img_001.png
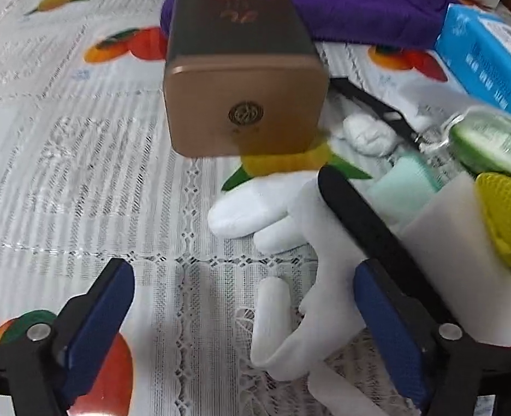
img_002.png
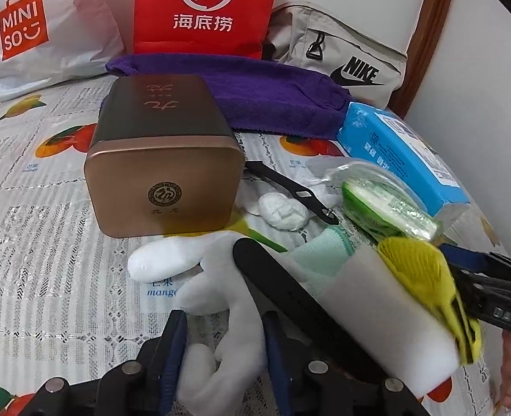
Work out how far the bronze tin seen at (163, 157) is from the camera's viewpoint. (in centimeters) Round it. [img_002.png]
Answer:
Approximately 12 cm.
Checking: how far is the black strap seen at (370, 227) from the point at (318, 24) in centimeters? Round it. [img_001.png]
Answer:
Just about 20 cm.
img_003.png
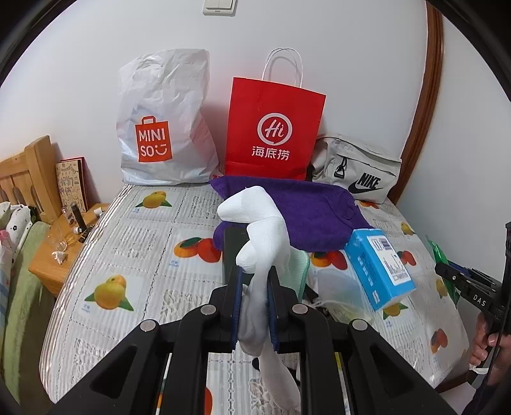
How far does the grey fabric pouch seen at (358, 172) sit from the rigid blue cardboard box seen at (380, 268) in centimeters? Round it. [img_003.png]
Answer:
33 cm
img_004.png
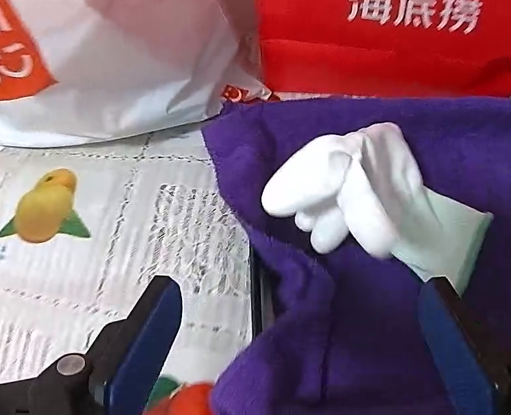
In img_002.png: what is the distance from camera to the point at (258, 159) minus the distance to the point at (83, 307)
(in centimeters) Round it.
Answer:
13 cm farther.
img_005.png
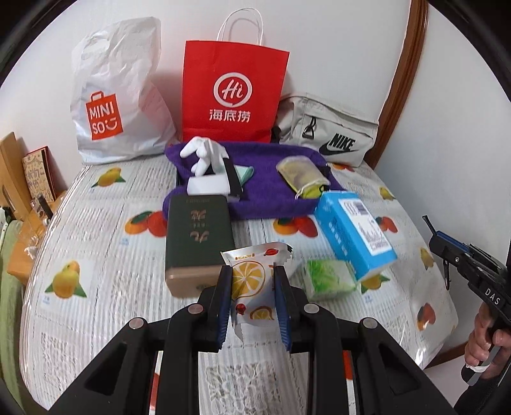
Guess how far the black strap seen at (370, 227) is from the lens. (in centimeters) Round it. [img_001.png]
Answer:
Depth: 12 cm.
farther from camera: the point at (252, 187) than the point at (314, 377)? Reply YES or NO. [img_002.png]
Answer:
YES
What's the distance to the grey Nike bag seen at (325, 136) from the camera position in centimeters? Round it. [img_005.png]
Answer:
47 cm, roughly.
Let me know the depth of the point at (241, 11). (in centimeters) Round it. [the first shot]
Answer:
That's 17 cm.
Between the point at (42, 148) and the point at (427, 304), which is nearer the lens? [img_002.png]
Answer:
Closer: the point at (427, 304)
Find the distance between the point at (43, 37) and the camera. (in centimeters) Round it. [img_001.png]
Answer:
Its depth is about 25 cm.
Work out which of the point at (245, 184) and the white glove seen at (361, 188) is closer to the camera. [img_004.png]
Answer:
The white glove seen at (361, 188), I think.
